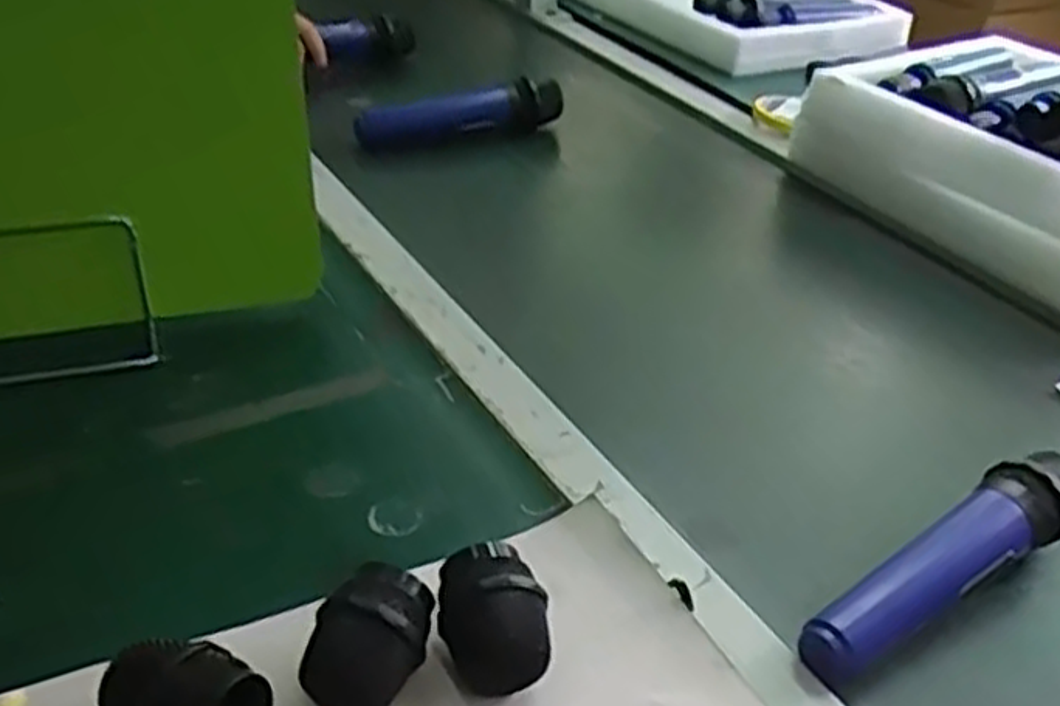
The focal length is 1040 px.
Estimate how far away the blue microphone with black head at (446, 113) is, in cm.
96.4
